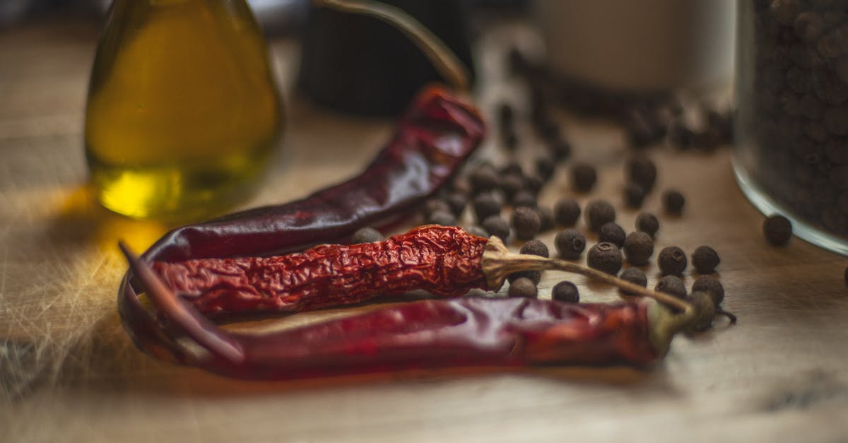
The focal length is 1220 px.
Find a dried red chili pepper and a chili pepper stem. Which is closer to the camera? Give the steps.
Dried red chili pepper: at (405, 260), depth: about 24.5 cm
Chili pepper stem: at (656, 311), depth: about 22.2 cm
Comparison: 22.2 < 24.5
Answer: chili pepper stem
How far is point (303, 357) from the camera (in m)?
0.222
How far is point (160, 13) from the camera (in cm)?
25.3
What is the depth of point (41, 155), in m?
0.306
